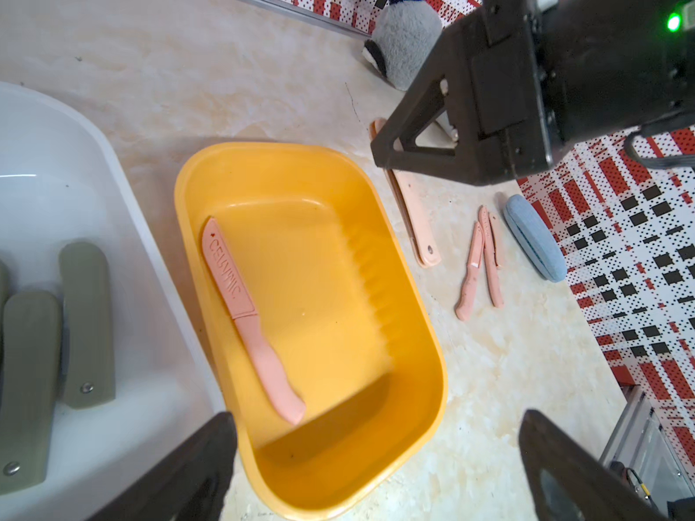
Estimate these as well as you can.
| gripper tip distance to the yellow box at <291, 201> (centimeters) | 25 |
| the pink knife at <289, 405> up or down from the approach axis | down |
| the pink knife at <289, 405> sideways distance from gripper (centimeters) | 7 left |
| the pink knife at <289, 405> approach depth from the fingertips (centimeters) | 9 |
